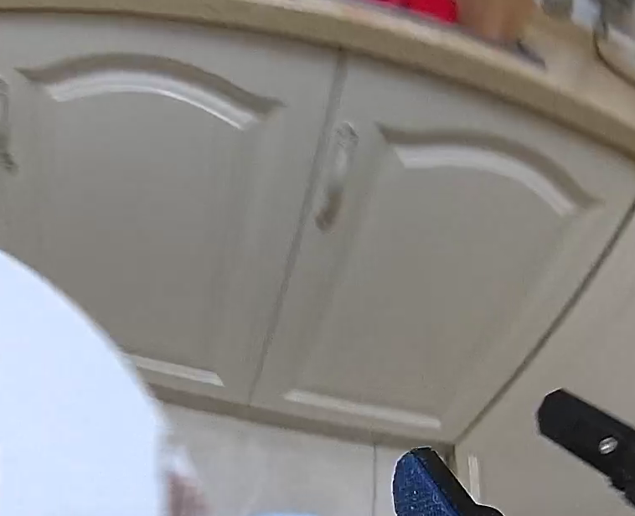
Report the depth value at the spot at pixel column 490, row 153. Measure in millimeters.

The spot at pixel column 490, row 153 sits about 645 millimeters away.

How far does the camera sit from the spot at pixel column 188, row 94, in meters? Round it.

I'd say 0.61 meters.

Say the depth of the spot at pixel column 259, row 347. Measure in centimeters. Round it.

Its depth is about 90 centimeters.

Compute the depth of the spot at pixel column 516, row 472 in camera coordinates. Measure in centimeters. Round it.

About 84 centimeters from the camera.

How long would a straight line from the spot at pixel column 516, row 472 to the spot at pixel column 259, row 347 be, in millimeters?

Somewhere around 501 millimeters.

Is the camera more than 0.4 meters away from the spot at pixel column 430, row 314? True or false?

True

